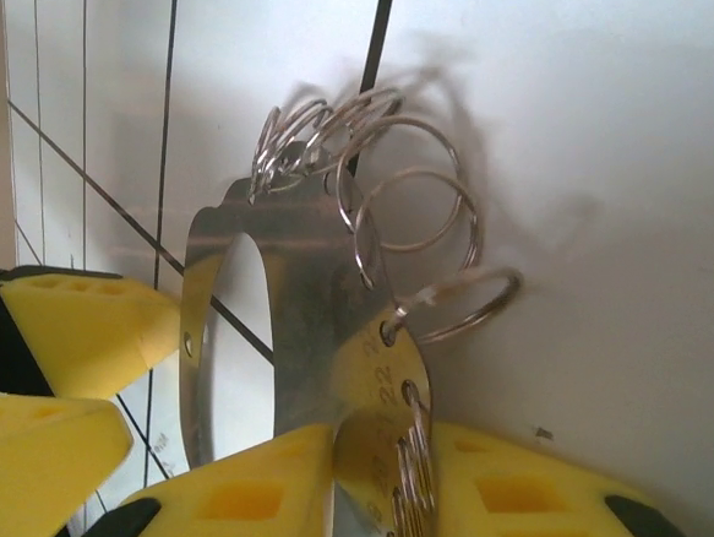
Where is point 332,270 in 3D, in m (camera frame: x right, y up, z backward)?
(-0.005, 0.000, -0.104)

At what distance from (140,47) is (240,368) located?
0.128 meters

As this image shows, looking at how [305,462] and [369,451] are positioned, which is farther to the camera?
[369,451]

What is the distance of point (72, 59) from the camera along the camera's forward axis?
0.250 meters

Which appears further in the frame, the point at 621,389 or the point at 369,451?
the point at 369,451

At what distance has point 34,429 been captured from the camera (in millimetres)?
102

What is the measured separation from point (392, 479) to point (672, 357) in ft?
0.170

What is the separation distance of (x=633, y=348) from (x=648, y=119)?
0.103 feet

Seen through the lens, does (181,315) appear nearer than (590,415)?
No

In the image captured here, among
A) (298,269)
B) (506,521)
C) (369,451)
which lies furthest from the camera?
(298,269)

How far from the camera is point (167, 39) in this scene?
167 mm

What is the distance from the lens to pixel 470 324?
87mm

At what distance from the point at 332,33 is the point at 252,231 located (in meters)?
0.054

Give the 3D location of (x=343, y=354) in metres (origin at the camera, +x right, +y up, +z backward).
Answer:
(-0.003, -0.018, -0.102)

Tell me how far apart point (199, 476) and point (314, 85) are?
0.278 feet

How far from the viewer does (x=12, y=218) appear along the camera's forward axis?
446mm

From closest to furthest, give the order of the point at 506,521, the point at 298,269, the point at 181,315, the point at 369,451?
the point at 506,521 → the point at 369,451 → the point at 298,269 → the point at 181,315

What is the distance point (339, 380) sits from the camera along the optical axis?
0.104 meters

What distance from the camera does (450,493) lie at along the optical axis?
67 millimetres

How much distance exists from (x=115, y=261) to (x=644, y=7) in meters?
0.231

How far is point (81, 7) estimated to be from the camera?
0.755 feet

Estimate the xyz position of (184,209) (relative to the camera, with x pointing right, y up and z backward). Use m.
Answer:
(-0.060, 0.021, -0.170)

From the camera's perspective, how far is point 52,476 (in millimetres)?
105
